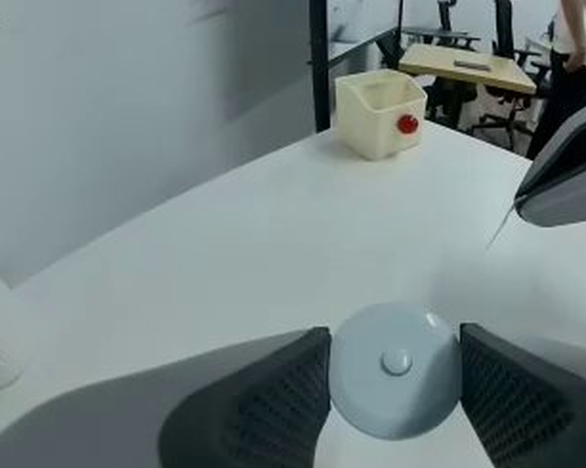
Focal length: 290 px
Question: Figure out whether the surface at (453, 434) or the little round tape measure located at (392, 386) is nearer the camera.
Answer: The little round tape measure located at (392, 386)

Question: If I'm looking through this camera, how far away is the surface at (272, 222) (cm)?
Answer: 35 centimetres

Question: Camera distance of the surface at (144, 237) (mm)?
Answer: 358 millimetres

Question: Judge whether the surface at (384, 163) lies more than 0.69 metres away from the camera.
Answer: No

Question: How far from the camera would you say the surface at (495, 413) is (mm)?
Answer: 69 millimetres

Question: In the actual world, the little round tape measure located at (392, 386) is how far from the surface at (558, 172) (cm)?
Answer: 19 centimetres

